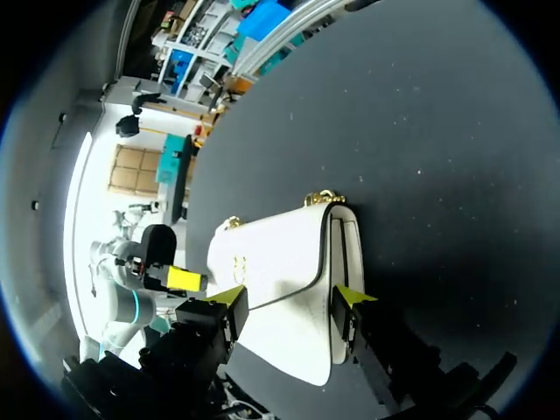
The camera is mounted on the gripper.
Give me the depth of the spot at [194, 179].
The distance from the camera to the spot at [194, 179] is 62 cm.
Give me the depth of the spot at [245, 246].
Along the camera's viewing axis, the spot at [245, 246] is 17 cm out.
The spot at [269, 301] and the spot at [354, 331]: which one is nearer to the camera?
Comparing the spot at [269, 301] with the spot at [354, 331], the nearer to the camera is the spot at [354, 331].
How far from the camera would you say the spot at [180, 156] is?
The depth of the spot at [180, 156] is 114 cm.
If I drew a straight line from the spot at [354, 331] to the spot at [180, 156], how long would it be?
Taking depth into account, the spot at [354, 331] and the spot at [180, 156] are 145 cm apart.
